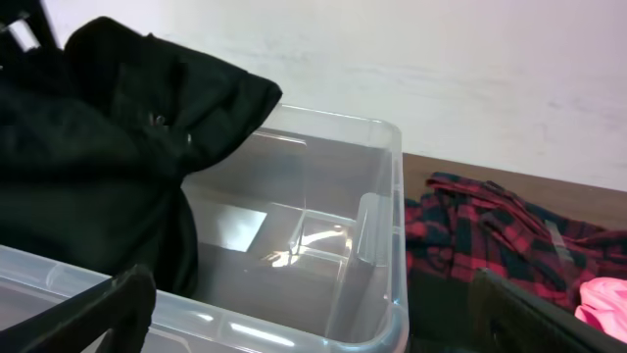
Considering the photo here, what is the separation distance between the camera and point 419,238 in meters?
0.34

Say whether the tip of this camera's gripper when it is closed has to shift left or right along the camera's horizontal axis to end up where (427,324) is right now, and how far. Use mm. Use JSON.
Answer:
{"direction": "right", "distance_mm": 98}

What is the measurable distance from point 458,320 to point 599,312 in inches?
4.56

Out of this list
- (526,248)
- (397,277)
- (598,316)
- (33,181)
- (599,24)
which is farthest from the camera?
(599,24)

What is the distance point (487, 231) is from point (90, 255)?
0.36 m

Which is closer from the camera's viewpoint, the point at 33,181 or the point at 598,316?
the point at 33,181

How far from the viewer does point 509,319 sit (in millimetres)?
76

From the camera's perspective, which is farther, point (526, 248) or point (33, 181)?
point (526, 248)

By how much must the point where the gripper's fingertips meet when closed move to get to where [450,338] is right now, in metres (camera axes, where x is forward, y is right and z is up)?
(0.155, 0.111, -0.094)

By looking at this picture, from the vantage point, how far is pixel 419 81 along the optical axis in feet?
1.80

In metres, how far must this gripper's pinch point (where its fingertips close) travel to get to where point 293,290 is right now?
0.21

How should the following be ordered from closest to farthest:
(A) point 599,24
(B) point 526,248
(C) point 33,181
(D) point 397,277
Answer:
(D) point 397,277 → (C) point 33,181 → (B) point 526,248 → (A) point 599,24

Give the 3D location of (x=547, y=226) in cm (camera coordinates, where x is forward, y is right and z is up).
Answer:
(38.2, 28.7, -6.3)

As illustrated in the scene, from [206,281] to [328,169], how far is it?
17.2 cm

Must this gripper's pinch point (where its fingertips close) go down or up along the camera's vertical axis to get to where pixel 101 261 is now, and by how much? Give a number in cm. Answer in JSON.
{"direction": "down", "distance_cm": 2.4}

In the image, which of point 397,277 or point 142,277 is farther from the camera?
point 397,277

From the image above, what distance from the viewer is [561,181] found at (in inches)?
22.49

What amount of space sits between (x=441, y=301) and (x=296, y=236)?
0.516 feet

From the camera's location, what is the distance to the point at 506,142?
567 mm

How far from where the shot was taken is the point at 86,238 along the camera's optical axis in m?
0.21

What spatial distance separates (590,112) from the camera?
1.708 feet

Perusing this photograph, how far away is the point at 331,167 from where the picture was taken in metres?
0.36

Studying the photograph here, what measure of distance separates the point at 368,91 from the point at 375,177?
0.894 feet

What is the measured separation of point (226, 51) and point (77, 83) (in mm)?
365

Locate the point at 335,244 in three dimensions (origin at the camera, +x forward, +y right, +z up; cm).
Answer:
(35.2, 2.7, -7.7)

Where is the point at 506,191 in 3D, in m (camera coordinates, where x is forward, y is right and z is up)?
(0.402, 0.250, -0.021)

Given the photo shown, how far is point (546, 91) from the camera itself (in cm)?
51.8
